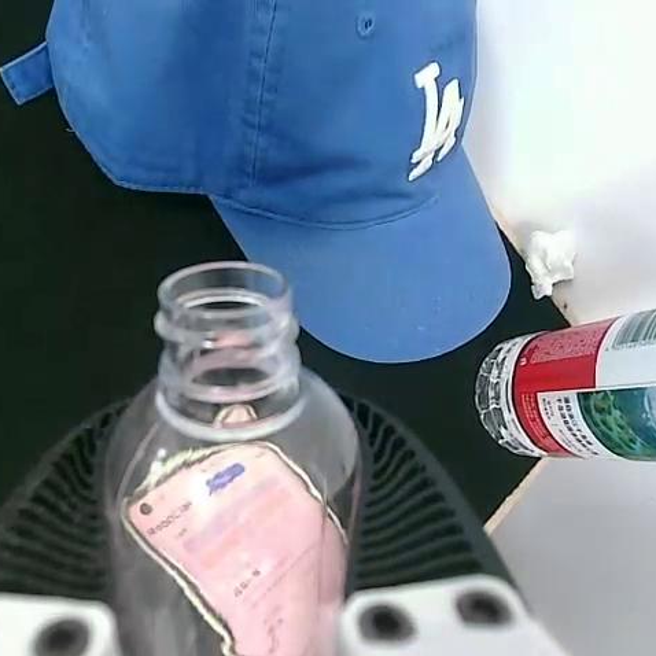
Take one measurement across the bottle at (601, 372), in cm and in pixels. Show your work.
True size ≈ 5.4 cm
Opposite edges: (601, 321), (601, 456)
Apparent size = 456 − 321 = 135 px
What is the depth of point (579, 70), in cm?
32.0
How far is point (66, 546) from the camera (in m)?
0.092
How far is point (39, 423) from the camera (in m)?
0.251
